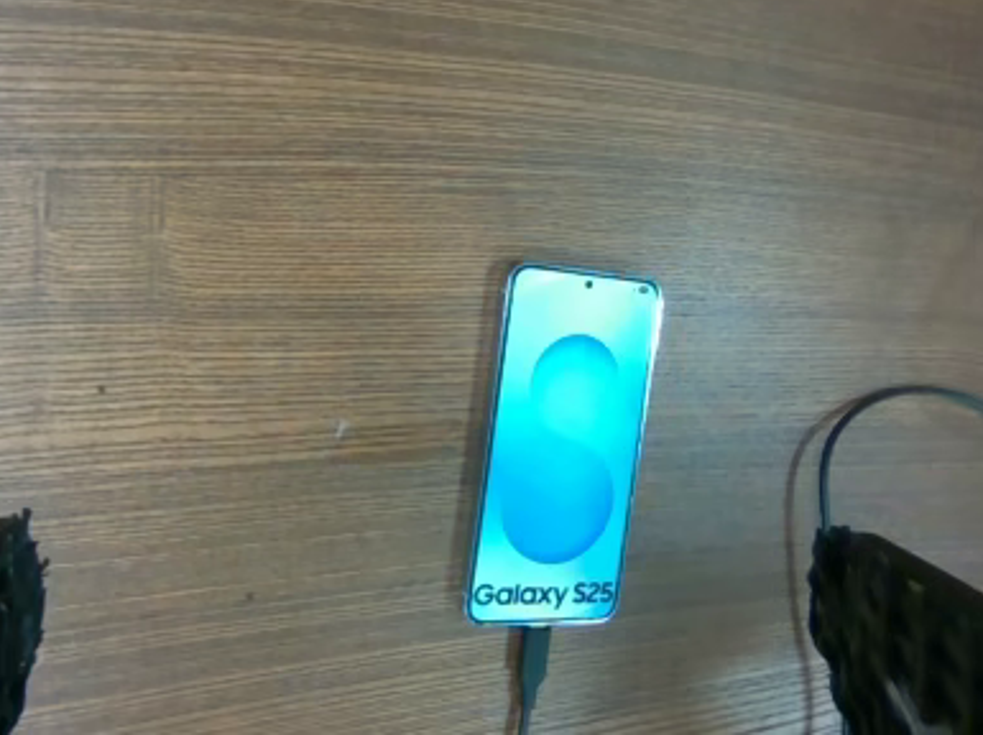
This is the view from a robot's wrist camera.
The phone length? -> Maybe 0.146 meters.
